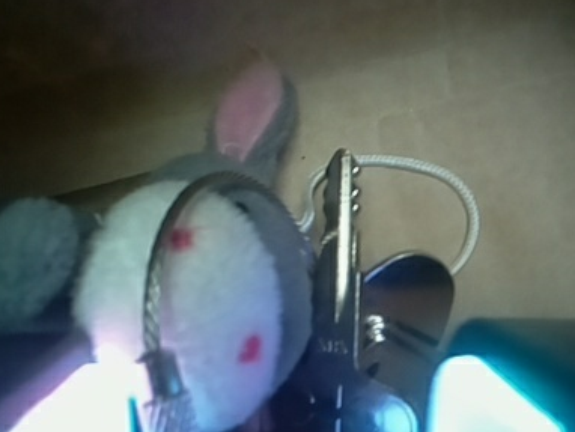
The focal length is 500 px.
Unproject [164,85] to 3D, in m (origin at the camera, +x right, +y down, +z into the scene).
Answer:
(-0.023, -0.025, 0.093)

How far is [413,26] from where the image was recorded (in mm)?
98

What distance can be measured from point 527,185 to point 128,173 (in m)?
0.079

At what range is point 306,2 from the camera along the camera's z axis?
0.092 m

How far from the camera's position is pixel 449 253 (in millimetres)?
98

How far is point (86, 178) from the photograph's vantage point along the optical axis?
0.092 meters

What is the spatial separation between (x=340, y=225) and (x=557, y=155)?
0.052 m

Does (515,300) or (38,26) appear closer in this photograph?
(38,26)

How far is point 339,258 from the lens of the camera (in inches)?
3.22

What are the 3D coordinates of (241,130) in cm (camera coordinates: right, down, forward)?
(-0.7, -1.4, 8.1)

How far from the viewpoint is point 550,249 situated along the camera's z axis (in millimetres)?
100

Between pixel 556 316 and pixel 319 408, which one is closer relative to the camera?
pixel 319 408

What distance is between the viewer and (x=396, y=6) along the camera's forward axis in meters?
0.096

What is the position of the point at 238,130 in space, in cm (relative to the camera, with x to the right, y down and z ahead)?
(-0.8, -1.4, 8.1)

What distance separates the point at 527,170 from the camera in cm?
10.1

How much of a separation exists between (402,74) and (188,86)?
0.141 feet

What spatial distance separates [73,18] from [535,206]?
0.094 meters

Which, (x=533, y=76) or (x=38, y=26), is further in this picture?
(x=533, y=76)

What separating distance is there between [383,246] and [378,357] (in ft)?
0.079

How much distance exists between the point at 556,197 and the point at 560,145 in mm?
11

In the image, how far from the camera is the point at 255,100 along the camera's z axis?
83mm
